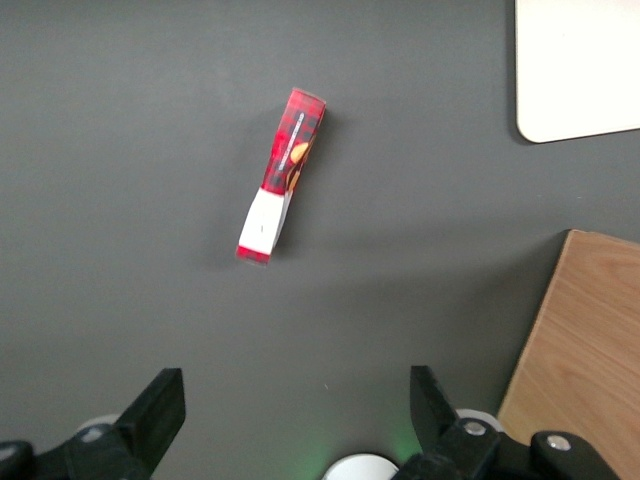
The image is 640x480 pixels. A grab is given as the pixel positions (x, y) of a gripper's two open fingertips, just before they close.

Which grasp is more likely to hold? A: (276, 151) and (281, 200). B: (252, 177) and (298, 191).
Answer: B

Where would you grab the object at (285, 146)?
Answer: [[258, 170], [297, 185]]

